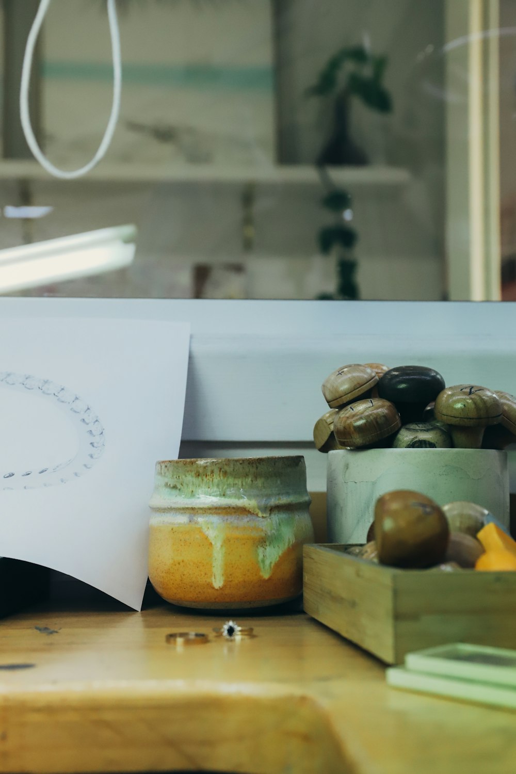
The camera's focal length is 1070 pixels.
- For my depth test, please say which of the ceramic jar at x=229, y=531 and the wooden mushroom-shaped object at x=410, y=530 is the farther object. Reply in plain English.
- Probably the ceramic jar.
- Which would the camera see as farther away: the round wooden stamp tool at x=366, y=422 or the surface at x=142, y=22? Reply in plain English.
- I'd go with the surface at x=142, y=22.
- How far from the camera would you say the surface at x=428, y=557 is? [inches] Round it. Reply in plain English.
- It's about 19 in away.
